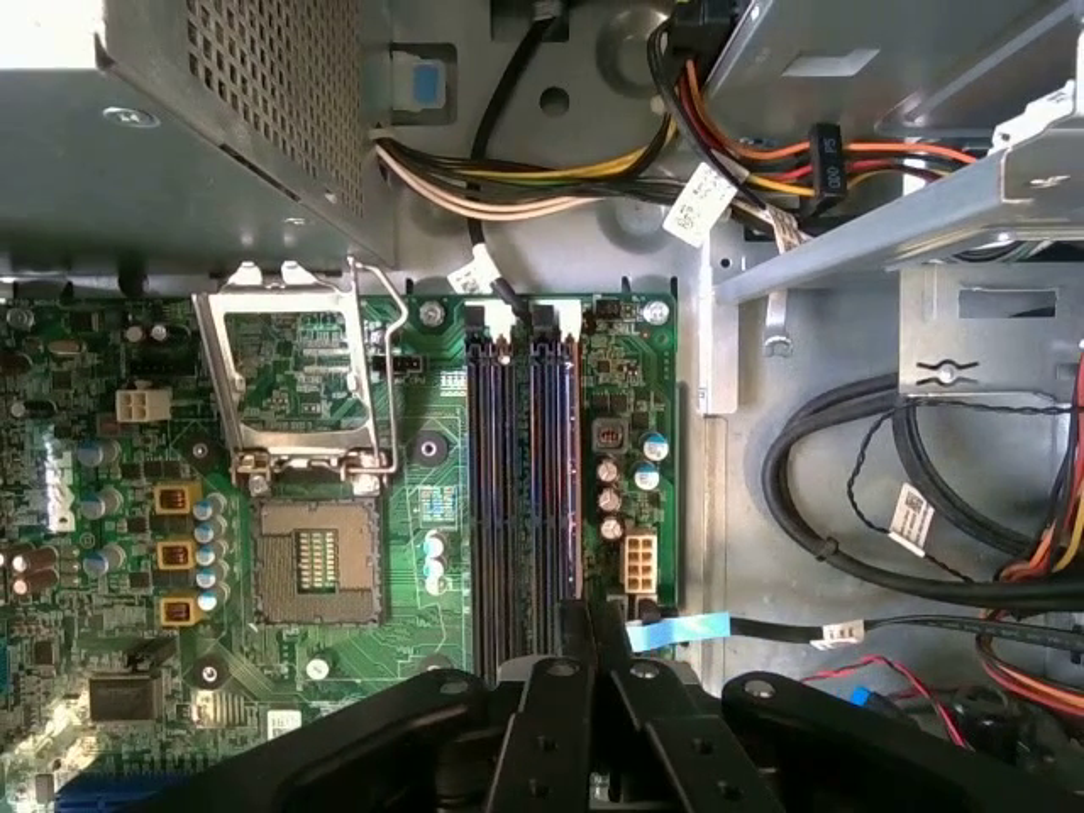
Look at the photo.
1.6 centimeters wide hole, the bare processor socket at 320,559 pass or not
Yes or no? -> no
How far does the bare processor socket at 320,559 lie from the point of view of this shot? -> roughly 21.9 centimeters
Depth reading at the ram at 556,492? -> roughly 21.2 centimeters
